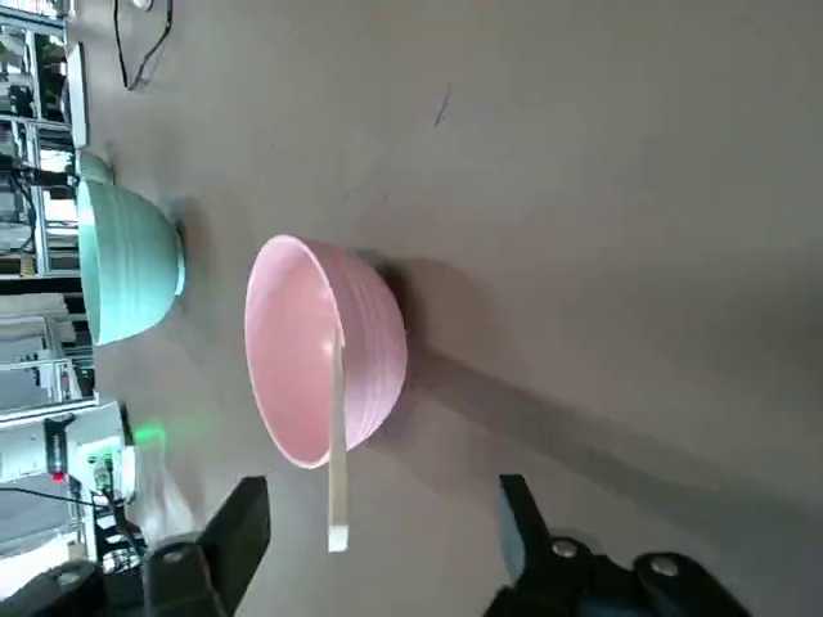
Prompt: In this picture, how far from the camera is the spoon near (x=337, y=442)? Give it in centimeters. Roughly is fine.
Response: Approximately 14cm.

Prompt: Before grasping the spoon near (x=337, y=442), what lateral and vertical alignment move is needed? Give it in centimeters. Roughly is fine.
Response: Left: 1cm and up: 2cm.

